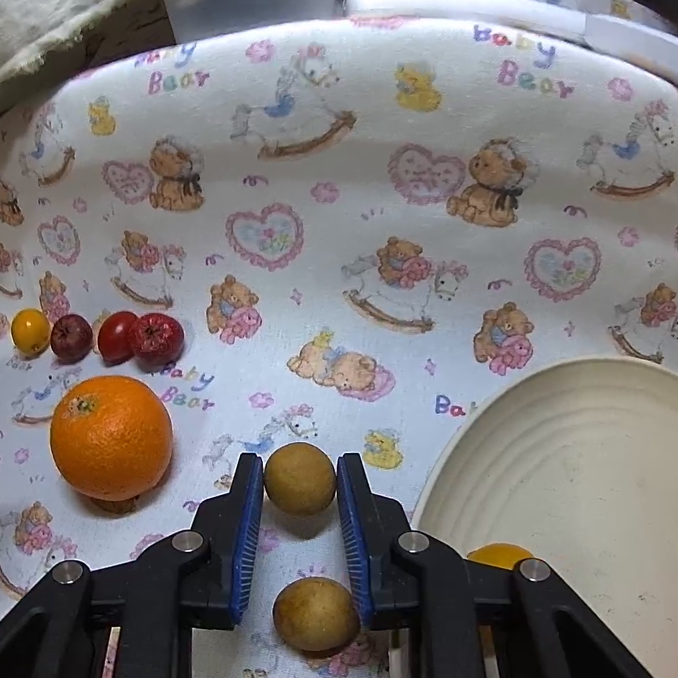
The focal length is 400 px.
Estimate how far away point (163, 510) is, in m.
0.143
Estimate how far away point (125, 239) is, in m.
0.191
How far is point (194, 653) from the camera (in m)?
0.103
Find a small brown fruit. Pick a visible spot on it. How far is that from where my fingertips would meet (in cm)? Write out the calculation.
Where the fingertips would meet: pixel (303, 471), depth: about 12.9 cm
Small brown fruit: pixel (299, 476), depth: about 12.0 cm
Ahead = object depth - fingertip depth = 12.0 - 12.9 = -0.9 cm
Right of the fingertips: about -0.1 cm
Down from the fingertips: about -0.1 cm
Total distance = sqrt(ahead^2 + right^2 + down^2) = sqrt((-0.9)^2 + (-0.1)^2 + (-0.1)^2) = 0.9 cm
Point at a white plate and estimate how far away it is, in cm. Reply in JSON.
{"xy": [593, 463], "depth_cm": 12.7}
